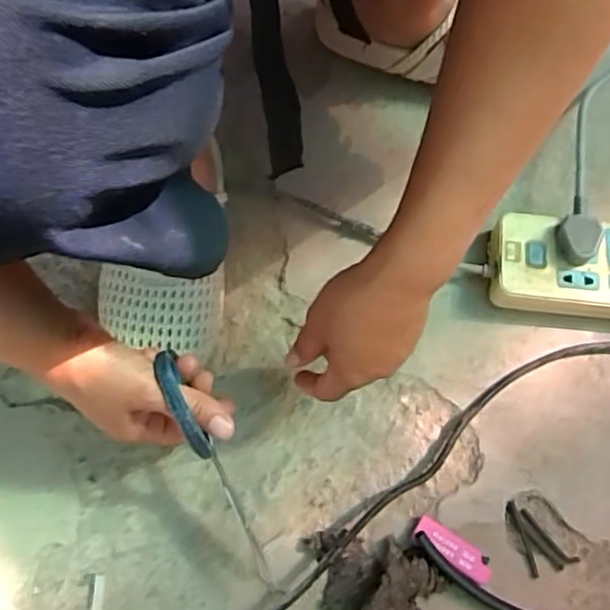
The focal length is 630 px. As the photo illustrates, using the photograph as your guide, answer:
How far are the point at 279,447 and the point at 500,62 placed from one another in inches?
13.62

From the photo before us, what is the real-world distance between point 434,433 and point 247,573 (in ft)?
0.596

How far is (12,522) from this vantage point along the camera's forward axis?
0.518m

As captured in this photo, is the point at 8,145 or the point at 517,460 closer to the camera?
the point at 8,145

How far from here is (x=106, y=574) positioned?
50.3cm

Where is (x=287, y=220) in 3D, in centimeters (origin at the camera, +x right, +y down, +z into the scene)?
(-1.6, -7.7, 56.9)

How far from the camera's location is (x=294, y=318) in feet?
1.802

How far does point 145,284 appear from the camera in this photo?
521mm

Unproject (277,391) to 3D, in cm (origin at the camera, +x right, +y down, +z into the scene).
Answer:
(-2.3, 7.3, 53.7)

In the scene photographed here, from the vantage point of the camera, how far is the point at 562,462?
1.627 feet

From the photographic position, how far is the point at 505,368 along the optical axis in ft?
1.699

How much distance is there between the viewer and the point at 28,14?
13.8cm

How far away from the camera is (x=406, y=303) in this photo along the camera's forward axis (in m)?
0.359

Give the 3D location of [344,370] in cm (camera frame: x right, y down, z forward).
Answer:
(2.6, 4.2, 40.1)

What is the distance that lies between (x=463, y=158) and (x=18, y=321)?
26.6cm

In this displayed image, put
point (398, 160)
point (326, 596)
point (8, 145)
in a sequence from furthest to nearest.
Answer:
point (398, 160) → point (326, 596) → point (8, 145)

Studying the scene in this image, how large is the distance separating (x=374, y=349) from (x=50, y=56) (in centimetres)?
27.8

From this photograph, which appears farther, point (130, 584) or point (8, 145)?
point (130, 584)

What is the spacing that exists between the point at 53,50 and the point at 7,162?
31 mm

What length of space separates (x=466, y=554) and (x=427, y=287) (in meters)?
0.236

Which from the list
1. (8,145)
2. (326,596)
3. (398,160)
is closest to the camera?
(8,145)

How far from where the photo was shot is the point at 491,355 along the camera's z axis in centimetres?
52.1

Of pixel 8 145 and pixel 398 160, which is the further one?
pixel 398 160
